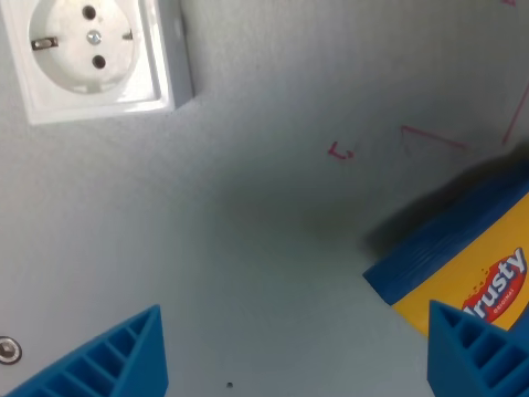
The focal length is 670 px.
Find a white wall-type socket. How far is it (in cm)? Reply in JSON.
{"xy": [91, 58], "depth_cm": 27.6}
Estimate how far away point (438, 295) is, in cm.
32.0
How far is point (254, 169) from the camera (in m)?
0.331
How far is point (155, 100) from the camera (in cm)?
27.3
